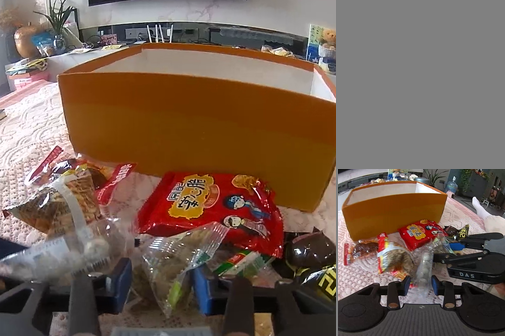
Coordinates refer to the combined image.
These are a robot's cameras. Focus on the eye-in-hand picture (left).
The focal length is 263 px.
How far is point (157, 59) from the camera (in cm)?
39.8
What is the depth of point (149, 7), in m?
1.55
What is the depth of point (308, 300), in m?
0.07
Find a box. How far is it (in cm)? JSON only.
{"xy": [200, 128], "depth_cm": 23.0}
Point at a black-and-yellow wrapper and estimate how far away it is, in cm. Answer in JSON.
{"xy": [326, 264], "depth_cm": 16.0}
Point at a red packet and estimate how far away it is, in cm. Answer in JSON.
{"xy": [211, 208], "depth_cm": 21.1}
